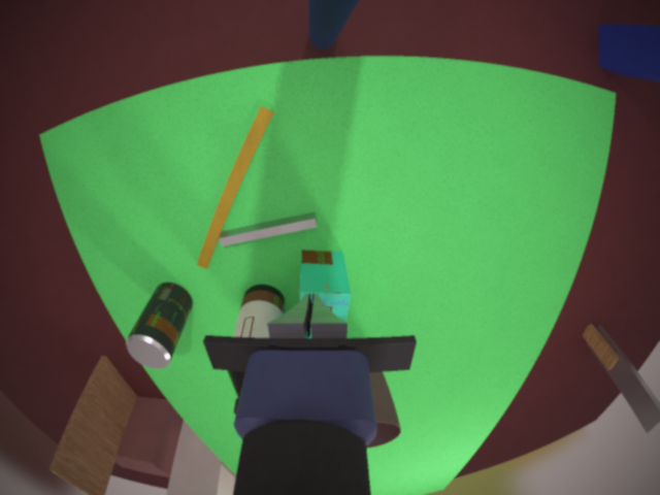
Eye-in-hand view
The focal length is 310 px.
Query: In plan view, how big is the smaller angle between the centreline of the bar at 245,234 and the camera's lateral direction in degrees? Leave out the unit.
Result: 10
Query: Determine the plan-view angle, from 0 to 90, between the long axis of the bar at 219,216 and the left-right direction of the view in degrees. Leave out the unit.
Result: 61
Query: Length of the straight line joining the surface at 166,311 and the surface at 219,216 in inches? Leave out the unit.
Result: 5.9
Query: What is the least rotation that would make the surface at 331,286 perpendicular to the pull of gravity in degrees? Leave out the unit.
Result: 90
